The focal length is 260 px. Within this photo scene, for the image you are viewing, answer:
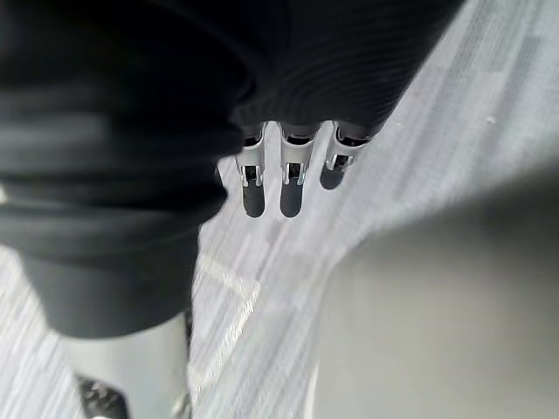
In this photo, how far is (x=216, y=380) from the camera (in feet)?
2.17

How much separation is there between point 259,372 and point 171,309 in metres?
0.65

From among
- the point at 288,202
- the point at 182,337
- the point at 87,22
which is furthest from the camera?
the point at 288,202

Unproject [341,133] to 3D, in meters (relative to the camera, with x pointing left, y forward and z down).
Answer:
(-0.030, 0.113, -0.037)

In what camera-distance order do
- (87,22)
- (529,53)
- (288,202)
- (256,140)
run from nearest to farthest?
(87,22)
(256,140)
(288,202)
(529,53)

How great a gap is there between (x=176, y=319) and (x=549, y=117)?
27.22 inches

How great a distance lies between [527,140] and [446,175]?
0.14 meters

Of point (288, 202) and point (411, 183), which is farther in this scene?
point (411, 183)

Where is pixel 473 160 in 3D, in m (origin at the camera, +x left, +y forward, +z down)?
(-0.388, 0.506, -0.114)

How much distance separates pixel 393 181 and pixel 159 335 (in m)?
0.59

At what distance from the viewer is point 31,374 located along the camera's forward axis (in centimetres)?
108.9

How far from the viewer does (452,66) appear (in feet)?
1.85

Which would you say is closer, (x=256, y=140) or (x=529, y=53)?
(x=256, y=140)

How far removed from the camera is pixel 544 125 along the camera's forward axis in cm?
46.4

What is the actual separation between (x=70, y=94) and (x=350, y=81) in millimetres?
55

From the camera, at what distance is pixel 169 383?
6.5 cm

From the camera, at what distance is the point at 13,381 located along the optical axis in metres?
1.16

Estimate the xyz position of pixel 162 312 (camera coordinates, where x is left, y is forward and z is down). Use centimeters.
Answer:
(2.5, 6.0, 2.1)

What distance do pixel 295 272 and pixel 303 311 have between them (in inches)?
3.48

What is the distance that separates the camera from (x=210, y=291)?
730 millimetres

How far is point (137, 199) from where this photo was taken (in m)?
0.05

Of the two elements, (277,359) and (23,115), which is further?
(277,359)

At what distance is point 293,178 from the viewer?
15.7 cm
